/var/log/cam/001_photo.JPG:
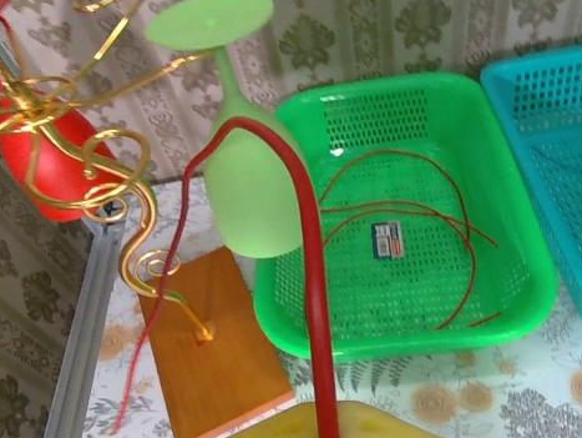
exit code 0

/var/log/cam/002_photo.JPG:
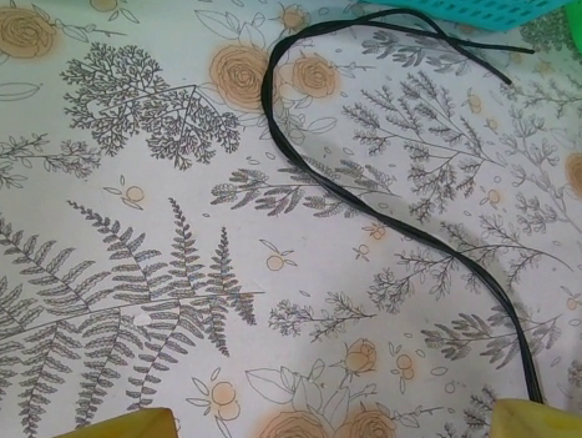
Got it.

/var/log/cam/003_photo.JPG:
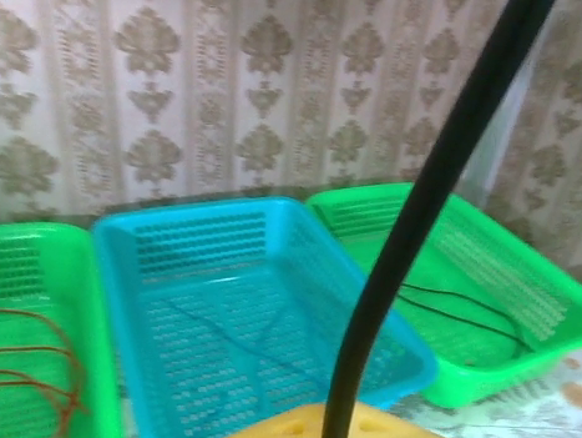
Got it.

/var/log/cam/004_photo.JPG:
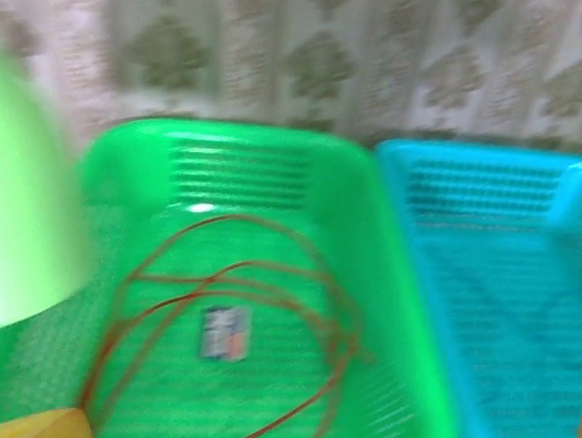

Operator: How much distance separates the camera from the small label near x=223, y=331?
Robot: 408 mm
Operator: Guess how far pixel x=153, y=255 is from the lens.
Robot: 471 mm
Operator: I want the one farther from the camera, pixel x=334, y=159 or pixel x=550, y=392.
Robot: pixel x=334, y=159
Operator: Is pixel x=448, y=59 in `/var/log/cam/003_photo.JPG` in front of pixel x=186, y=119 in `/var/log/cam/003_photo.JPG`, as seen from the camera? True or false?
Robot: false
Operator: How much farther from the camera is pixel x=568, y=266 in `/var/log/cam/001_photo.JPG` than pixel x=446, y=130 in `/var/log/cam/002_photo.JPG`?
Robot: 79 mm
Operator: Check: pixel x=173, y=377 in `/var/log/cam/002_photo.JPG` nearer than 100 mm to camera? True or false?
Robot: false
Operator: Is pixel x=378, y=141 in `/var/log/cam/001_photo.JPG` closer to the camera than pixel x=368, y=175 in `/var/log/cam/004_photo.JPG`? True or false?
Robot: false
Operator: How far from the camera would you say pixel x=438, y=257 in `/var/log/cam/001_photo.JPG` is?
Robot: 541 mm
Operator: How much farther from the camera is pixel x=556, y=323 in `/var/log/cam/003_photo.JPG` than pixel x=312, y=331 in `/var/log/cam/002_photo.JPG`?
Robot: 348 mm
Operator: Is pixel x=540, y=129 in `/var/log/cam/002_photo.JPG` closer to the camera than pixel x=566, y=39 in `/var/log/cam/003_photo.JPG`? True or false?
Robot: true
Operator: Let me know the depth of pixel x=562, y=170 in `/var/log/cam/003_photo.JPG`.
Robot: 741 mm
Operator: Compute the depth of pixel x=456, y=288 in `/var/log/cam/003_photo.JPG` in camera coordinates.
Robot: 700 mm
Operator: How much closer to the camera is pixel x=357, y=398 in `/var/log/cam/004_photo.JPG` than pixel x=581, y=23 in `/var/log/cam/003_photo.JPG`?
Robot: 330 mm
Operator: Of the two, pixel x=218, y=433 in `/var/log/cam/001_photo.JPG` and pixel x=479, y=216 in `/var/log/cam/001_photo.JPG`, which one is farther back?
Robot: pixel x=479, y=216 in `/var/log/cam/001_photo.JPG`
